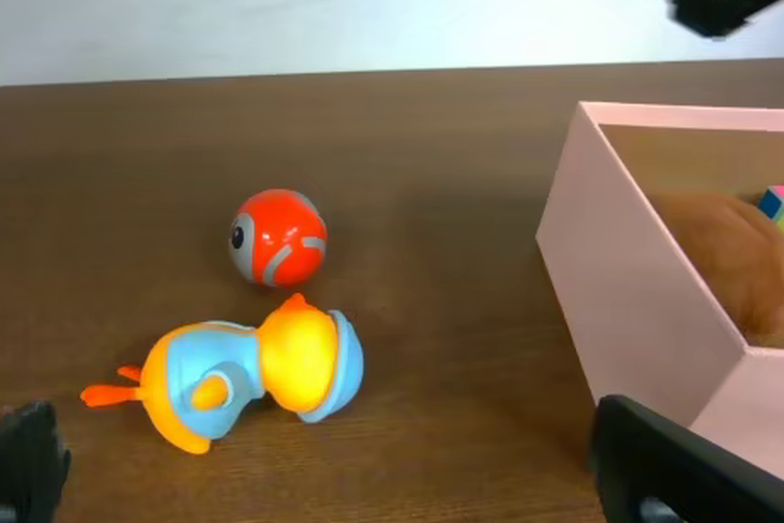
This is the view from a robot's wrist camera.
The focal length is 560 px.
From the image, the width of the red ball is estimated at 2 inches.
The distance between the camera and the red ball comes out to 12 inches.
